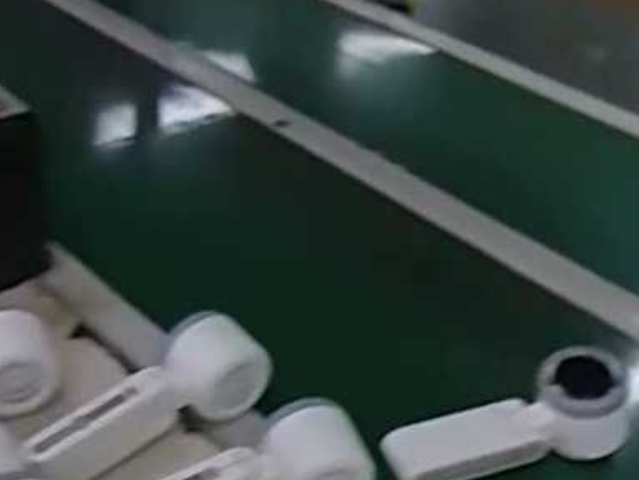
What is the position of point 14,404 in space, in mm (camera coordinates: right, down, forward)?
(-195, 105, 629)

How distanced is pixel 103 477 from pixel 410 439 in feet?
0.636

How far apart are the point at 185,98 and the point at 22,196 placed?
64.1 cm

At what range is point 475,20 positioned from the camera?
178.3 centimetres

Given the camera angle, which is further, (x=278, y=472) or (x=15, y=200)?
(x=15, y=200)

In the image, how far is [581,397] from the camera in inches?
25.49

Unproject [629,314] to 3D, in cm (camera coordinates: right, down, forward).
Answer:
(28.1, 6.8, 90.3)

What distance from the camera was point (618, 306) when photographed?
2.987ft

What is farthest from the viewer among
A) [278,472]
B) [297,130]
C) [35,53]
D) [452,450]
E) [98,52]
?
[35,53]

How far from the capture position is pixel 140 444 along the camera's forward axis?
616mm

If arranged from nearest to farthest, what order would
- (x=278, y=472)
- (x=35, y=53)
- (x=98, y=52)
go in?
(x=278, y=472)
(x=98, y=52)
(x=35, y=53)

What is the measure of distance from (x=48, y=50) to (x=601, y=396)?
0.998 meters

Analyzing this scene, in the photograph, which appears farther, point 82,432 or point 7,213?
point 7,213

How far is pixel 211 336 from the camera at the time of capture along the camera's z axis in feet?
2.104

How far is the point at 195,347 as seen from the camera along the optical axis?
630 millimetres

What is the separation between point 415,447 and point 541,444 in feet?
0.270

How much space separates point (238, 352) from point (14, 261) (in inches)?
7.69

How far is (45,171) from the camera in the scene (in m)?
0.708

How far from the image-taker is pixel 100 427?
0.589 m

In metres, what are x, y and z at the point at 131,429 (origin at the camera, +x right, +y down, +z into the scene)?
(-0.115, 0.116, 0.607)

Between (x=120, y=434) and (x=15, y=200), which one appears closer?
(x=120, y=434)

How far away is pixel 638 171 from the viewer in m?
1.310

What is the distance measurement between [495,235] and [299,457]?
0.428 metres
